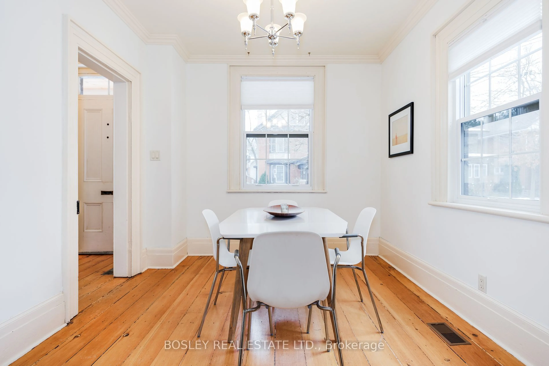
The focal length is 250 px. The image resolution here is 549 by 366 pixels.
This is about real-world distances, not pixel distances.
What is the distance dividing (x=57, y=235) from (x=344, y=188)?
3151mm

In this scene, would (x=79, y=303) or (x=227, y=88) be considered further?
(x=227, y=88)

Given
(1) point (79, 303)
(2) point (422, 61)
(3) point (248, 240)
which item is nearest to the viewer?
(3) point (248, 240)

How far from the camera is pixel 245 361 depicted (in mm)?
1493

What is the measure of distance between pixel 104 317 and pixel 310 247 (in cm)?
184

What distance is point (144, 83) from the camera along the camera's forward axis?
3.05m

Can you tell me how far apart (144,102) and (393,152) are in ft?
10.3

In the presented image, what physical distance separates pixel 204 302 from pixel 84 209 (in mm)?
2510

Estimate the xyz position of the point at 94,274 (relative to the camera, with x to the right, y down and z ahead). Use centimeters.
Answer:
(-203, 103, 283)

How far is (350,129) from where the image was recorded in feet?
11.8

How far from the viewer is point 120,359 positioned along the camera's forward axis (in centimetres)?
150

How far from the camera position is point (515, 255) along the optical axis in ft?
5.12

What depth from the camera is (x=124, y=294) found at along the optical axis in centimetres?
237

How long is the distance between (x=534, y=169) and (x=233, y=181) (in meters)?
3.03

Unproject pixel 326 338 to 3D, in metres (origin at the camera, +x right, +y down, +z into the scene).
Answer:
(0.35, 1.05, 1.71)

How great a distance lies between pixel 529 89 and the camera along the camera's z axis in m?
1.58

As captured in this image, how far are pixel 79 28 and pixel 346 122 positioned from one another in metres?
3.06

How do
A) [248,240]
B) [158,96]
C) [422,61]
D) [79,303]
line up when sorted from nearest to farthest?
[248,240] → [79,303] → [422,61] → [158,96]

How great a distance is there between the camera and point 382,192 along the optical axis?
11.6ft

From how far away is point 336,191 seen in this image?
11.9 ft

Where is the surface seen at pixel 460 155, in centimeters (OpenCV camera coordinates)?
(163, -24, 221)

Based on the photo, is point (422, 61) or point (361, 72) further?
point (361, 72)

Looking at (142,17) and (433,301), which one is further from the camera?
(142,17)
